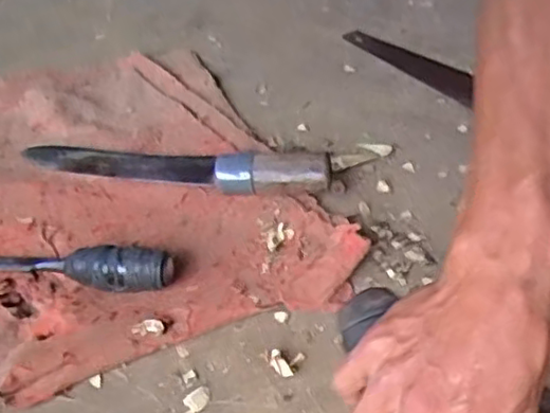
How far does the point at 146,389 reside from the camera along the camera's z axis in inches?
20.60

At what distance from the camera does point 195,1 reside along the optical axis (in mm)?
984

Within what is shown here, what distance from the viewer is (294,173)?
0.64m

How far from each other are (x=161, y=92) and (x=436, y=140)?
1.030 feet

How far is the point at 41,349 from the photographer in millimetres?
523

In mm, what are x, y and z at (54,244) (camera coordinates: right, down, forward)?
(-197, 34, 619)

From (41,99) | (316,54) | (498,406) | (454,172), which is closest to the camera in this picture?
(498,406)

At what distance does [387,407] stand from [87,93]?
578 millimetres

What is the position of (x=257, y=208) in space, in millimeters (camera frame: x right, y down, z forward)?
(-16, 1, 656)

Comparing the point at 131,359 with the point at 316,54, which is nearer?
the point at 131,359

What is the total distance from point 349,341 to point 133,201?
338 mm

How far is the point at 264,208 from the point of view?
653 millimetres

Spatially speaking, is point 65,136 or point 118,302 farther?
point 65,136

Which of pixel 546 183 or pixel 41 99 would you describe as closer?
pixel 546 183

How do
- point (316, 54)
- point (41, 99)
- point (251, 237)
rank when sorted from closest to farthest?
point (251, 237), point (41, 99), point (316, 54)

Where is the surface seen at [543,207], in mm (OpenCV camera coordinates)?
(125, 0, 333)

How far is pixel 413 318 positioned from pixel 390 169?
0.38 m

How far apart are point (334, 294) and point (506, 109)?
27.5cm

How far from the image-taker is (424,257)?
621 millimetres

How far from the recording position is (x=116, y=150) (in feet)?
2.33

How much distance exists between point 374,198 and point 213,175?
15.7 centimetres

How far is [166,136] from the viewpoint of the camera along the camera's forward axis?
0.74 m

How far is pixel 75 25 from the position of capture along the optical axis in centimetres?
95.8
